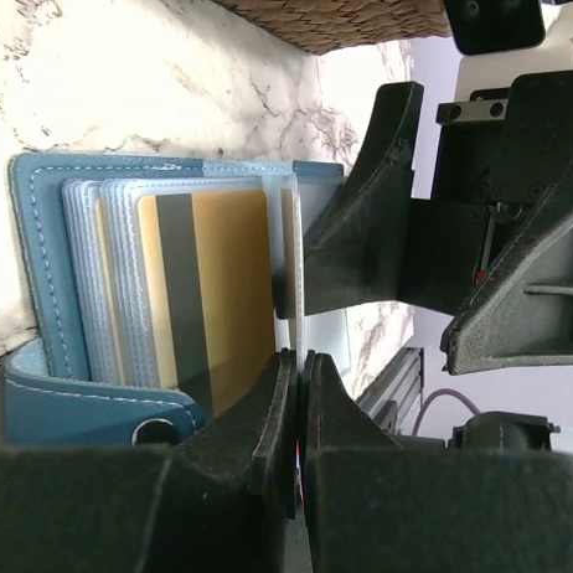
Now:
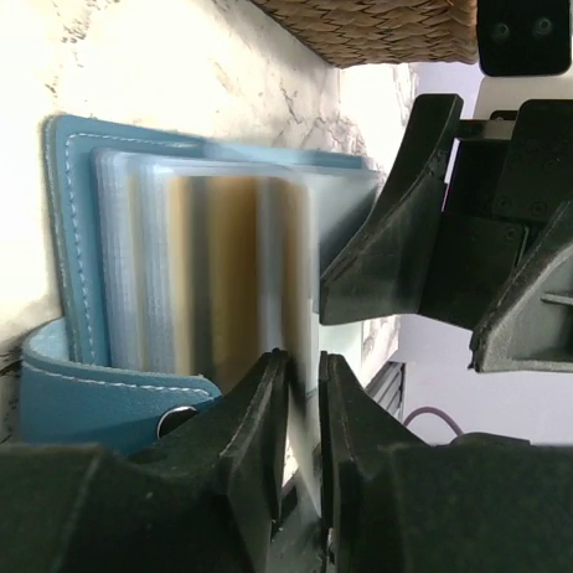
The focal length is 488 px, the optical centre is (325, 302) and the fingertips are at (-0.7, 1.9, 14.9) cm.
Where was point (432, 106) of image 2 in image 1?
[392, 95]
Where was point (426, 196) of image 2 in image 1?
[387, 186]
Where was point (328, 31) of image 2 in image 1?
[293, 20]
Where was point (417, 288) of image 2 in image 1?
[391, 276]
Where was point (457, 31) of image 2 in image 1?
[420, 5]
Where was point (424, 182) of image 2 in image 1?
[384, 173]
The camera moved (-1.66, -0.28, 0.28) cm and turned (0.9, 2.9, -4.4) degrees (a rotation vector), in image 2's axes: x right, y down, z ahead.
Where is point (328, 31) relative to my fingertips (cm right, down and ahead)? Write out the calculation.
Match in image 1: (293, 20)
Lens distortion: small
Corrected for the turn = (293, 20) rotated by (-0.9, -2.9, 4.4) degrees = (290, 27)
Parallax in x = 290 − 328 = -38 px
Pixels from centre = 290 − 325 = -35 px
Depth = (focal length × move right − pixels from centre × move ahead) ÷ parallax = (488 × (-1.66) − (-35) × 0.28) ÷ (-38) = (-810.08 − (-9.8)) ÷ (-38) = -800.28 ÷ (-38) = 21.1 cm
Right of the camera = (x − centre x) × depth ÷ focal length = (328 − 325) × 21.1 ÷ 488 = 0.1 cm
Down from the camera = (y − centre y) × depth ÷ focal length = (31 − 302) × 21.1 ÷ 488 = -11.7 cm
From the fingertips = (right, down, depth) − fingertips = (0.1, -11.7, 21.1) − (-0.7, 1.9, 14.9) = (0.8, -13.6, 6.2) cm
Would closing now pinch that exact spot? no
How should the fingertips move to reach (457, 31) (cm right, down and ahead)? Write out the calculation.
Match in image 1: (420, 5)
Lens distortion: small
Corrected for the turn = (420, 5) rotated by (-0.9, -2.9, 4.4) degrees = (416, 25)
Parallax in x = 416 − 457 = -41 px
Pixels from centre = 416 − 325 = 91 px
Depth = (focal length × move right − pixels from centre × move ahead) ÷ parallax = (488 × (-1.66) − 91 × 0.28) ÷ (-41) = (-810.08 − 25.48) ÷ (-41) = -835.56 ÷ (-41) = 20.4 cm
Right of the camera ≈ 5.6 cm
Down from the camera ≈ -11.5 cm
From the fingertips = (right, down, depth) − fingertips = (5.6, -11.5, 20.4) − (-0.7, 1.9, 14.9) = (6.3, -13.4, 5.5) cm
Would closing now pinch that exact spot? no
